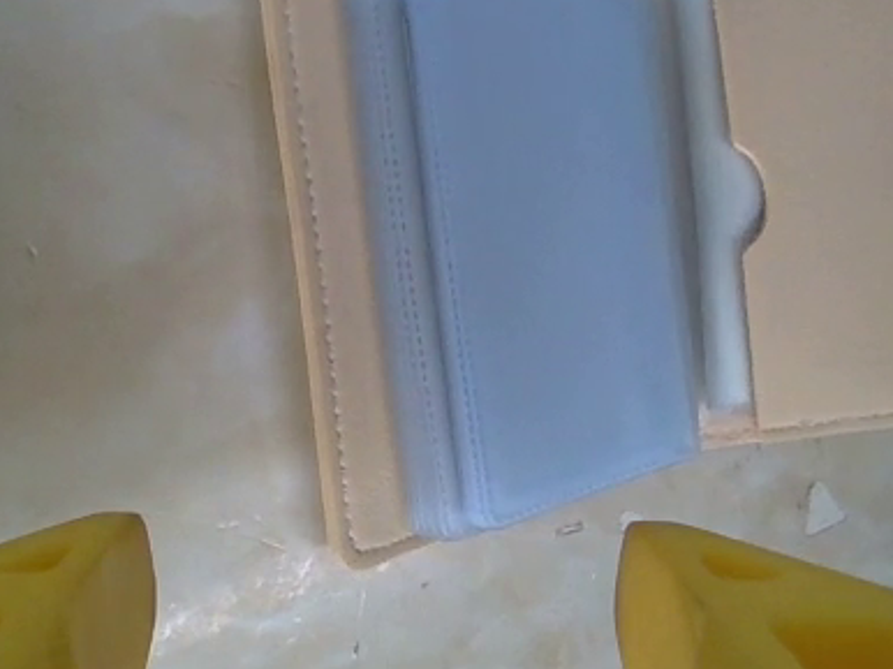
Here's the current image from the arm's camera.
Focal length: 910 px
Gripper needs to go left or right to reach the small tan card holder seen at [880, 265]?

right

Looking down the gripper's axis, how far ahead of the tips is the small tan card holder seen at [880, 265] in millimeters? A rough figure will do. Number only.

83

